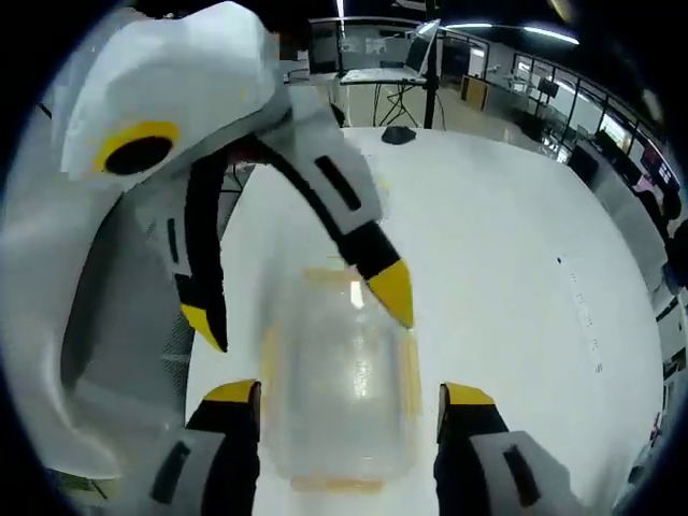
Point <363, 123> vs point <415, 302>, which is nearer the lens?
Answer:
point <415, 302>
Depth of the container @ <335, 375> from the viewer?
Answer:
~8.6 inches
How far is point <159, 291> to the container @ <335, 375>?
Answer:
~10.6 inches
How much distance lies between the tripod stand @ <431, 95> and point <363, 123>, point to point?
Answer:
~75.5 inches
